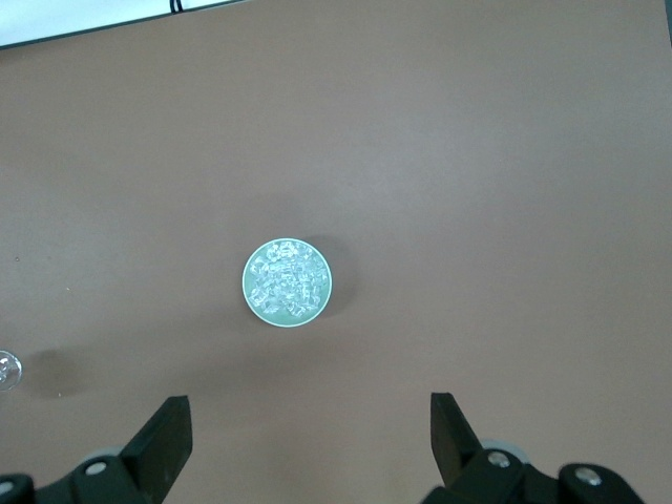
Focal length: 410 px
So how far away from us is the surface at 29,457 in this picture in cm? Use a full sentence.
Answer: The camera depth at the surface at 29,457 is 68.1 cm.
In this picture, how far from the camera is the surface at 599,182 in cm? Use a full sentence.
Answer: The surface at 599,182 has a depth from the camera of 65.4 cm.
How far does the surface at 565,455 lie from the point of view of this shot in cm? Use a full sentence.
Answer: The surface at 565,455 lies at roughly 68.5 cm from the camera.
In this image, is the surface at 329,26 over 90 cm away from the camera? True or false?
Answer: false
